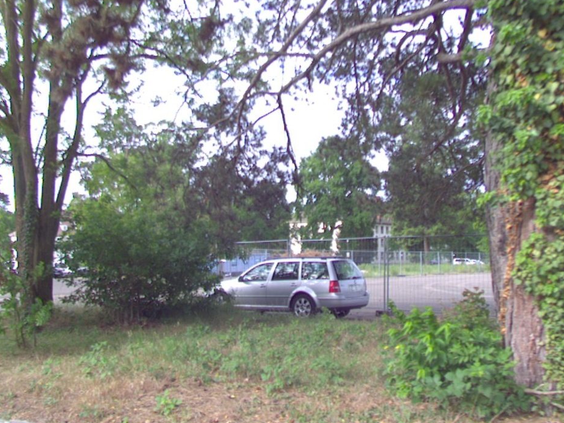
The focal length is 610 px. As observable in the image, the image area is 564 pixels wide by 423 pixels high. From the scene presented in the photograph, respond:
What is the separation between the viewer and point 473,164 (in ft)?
43.1

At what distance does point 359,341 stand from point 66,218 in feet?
18.2

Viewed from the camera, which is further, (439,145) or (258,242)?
(439,145)

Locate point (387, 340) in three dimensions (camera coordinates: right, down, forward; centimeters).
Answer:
(149, 176, 848)

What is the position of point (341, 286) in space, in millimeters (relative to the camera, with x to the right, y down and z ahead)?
(1322, 1630, 13461)

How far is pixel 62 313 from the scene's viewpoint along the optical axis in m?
12.4

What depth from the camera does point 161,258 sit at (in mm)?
10835

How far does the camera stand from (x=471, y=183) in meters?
13.7

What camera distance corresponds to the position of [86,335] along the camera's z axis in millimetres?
10813

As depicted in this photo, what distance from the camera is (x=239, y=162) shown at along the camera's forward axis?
11.6m

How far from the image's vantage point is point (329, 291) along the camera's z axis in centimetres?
1320

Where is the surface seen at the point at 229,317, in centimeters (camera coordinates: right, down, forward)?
(-108, 209, 1224)

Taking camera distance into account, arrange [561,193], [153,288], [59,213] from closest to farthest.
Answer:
[561,193]
[59,213]
[153,288]

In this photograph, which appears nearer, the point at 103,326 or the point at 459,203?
the point at 103,326

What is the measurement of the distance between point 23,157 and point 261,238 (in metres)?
4.72

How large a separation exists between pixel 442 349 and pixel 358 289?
6006 millimetres

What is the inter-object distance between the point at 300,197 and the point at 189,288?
293cm

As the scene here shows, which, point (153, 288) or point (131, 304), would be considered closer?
point (131, 304)

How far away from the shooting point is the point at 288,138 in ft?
37.9

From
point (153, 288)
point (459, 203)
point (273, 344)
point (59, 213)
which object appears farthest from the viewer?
point (459, 203)

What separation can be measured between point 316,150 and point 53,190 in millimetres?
5670

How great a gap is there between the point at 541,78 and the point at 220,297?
1037 centimetres

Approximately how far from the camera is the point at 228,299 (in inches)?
559
